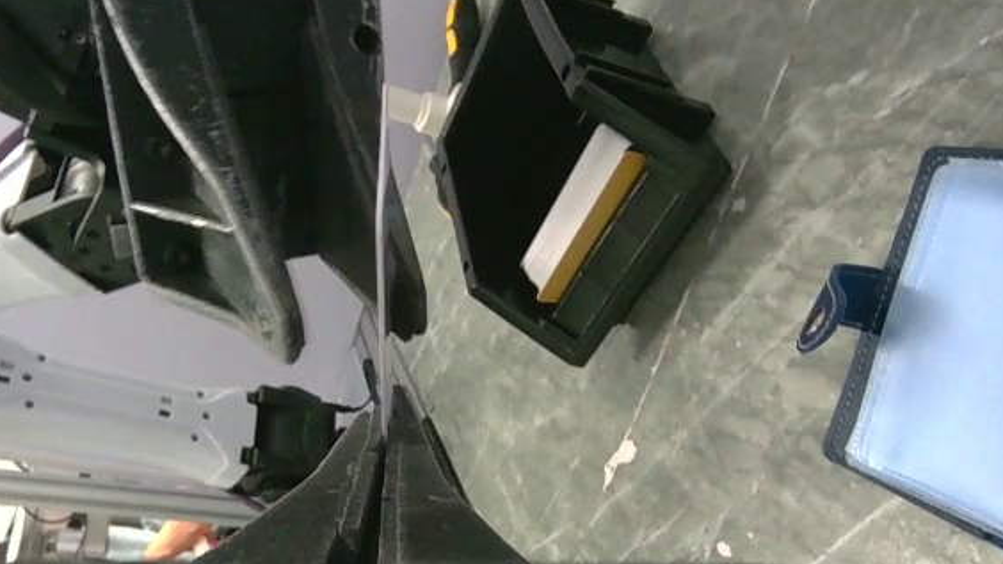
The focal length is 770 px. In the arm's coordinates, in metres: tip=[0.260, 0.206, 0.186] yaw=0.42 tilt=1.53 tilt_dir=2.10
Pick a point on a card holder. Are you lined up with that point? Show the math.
Card holder: pixel (998, 399)
Spot straight below the gripper: (996, 531)
Offset right in the picture: about 0.017 m
Offset up in the picture: about 0.030 m
Picture right, in the arm's axes = (cos(yaw), sin(yaw)) = (cos(0.42), sin(0.42)) = (0.913, 0.408)
Picture up, in the arm's axes = (-sin(yaw), cos(yaw)) = (-0.408, 0.913)
Move = offset right * picture right + offset up * picture up = 0.017 * (0.913, 0.408) + 0.030 * (-0.408, 0.913) = (0.003, 0.034) m
New position = tip + move = (0.260, 0.206) + (0.003, 0.034) = (0.263, 0.240) m
Length of the move = sqrt(0.003^2 + 0.034^2) = 0.034 m
Lined up (within 0.02 m)? 0.034 >= 0.02, so no
